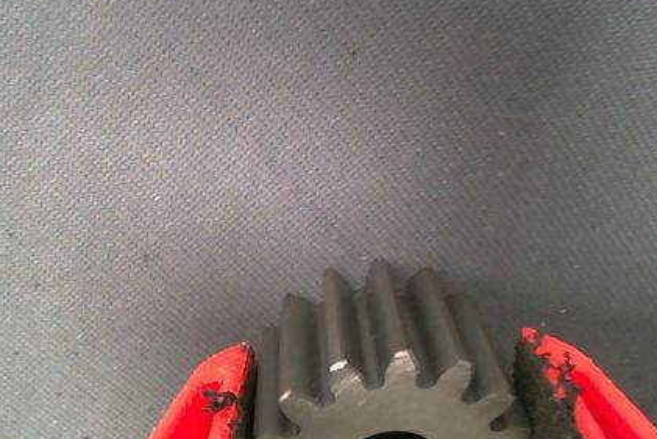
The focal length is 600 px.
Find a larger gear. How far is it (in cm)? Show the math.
Pixel: (390, 417)
Edges: (254, 418), (513, 402)
Size in pixels = sqrt((513 - 254)**2 + (418 - 402)**2) = 259 px
Physical size ~ 3.5 cm
Distance = focal length * physical size / size in pixels = 600 * 3.5 / 259 = 8.1 cm
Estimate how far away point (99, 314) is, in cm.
10.5
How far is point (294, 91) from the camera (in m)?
0.091
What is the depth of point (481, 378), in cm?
8.2
